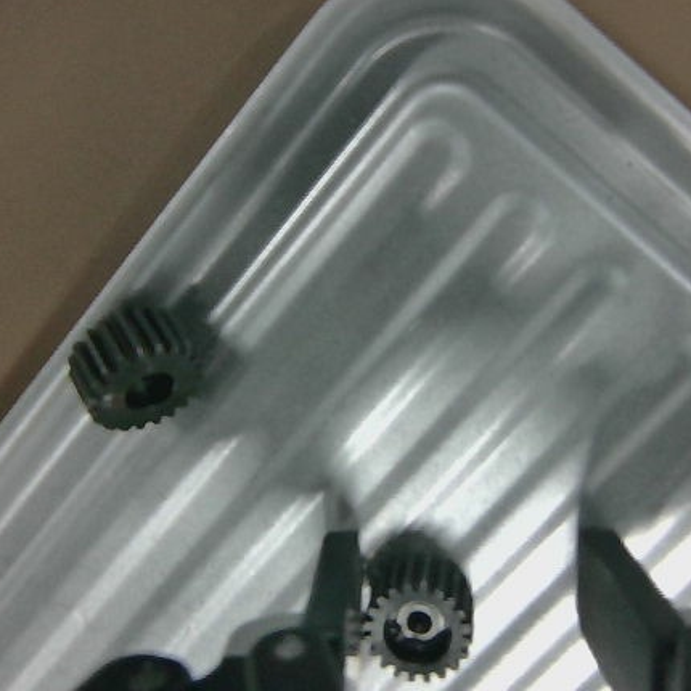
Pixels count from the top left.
The width of the bearing gear at (134, 370) is 21 millimetres.
The distance from the camera to the bearing gear at (134, 370) comes out to 128 millimetres.
